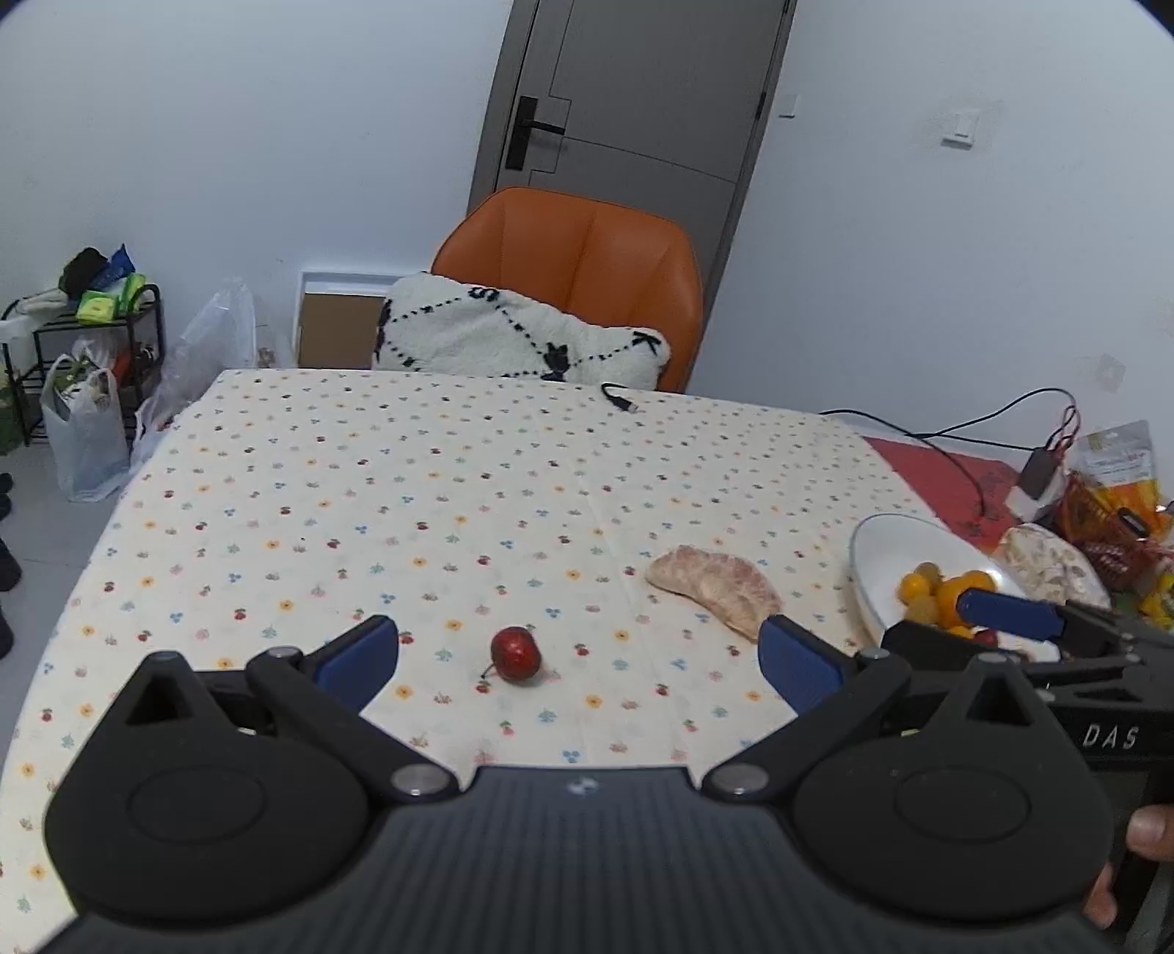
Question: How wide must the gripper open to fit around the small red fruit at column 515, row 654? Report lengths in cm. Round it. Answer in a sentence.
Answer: The small red fruit at column 515, row 654 is roughly 2 cm across.

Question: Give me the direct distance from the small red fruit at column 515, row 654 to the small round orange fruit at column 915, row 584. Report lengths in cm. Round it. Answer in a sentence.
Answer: Between the small red fruit at column 515, row 654 and the small round orange fruit at column 915, row 584, the distance is 30 cm.

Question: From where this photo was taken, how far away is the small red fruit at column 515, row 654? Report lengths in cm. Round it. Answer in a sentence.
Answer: In this image, the depth of the small red fruit at column 515, row 654 is roughly 24 cm.

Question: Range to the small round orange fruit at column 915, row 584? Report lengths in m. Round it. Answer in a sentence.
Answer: From the viewpoint of this photo, the small round orange fruit at column 915, row 584 is 0.35 m away.

